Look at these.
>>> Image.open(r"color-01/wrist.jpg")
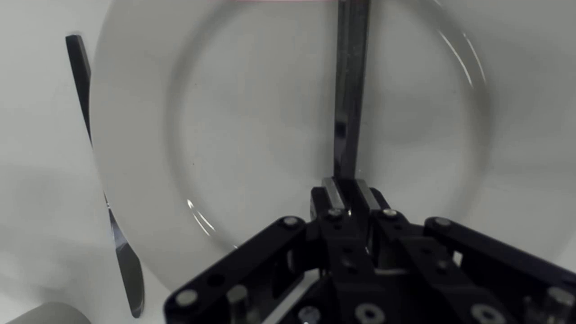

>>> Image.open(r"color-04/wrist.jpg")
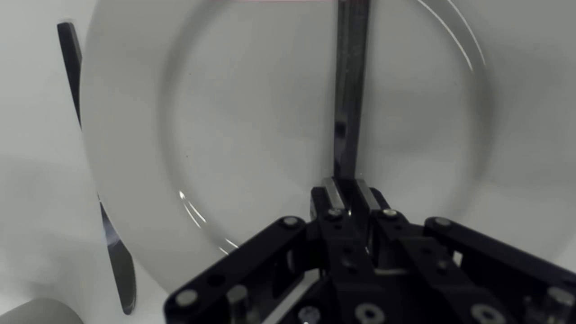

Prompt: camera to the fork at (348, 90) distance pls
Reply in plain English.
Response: In camera coordinates, the fork at (348, 90) has a depth of 15.8 centimetres.

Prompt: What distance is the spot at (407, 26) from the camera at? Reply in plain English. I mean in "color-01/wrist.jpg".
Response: The spot at (407, 26) lies at roughly 15.6 centimetres from the camera.

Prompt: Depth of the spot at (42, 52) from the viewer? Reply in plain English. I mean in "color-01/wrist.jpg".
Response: The depth of the spot at (42, 52) is 20.5 centimetres.

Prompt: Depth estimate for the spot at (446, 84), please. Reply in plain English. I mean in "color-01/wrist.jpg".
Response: The distance from the camera to the spot at (446, 84) comes out to 15.7 centimetres.

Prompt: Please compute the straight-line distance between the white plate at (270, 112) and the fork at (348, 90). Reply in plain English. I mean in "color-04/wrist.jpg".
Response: The estimated distance from the fork at (348, 90) to the white plate at (270, 112) is 4.5 centimetres.

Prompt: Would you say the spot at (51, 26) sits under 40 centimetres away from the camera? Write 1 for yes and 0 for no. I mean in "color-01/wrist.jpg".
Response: 1

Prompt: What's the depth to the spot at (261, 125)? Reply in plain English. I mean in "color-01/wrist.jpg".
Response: The spot at (261, 125) lies at roughly 18.1 centimetres from the camera.

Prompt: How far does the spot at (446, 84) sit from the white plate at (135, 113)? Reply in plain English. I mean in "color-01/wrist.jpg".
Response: From the white plate at (135, 113) to the spot at (446, 84) it is 17.2 centimetres.

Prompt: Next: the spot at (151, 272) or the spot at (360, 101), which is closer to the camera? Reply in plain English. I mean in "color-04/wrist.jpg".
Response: Of the spot at (151, 272) and the spot at (360, 101), the one in front from the camera's view is the spot at (360, 101).

